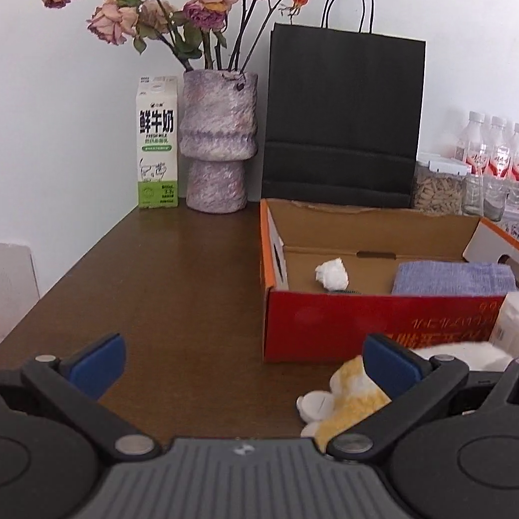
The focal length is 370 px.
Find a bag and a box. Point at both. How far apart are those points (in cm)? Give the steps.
Bag: at (343, 93), depth: about 54.9 cm
Box: at (157, 95), depth: about 58.7 cm
Offset across the image: about 30.7 cm
Depth offset = 58.7 - 54.9 = 3.8 cm
Straight-line distance = sqrt(offset across the image^2 + depth offset^2) = sqrt(30.7^2 + 3.8^2) = 30.9 cm
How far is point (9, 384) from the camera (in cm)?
7.9
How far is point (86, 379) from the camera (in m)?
0.102
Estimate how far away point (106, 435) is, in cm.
6.1
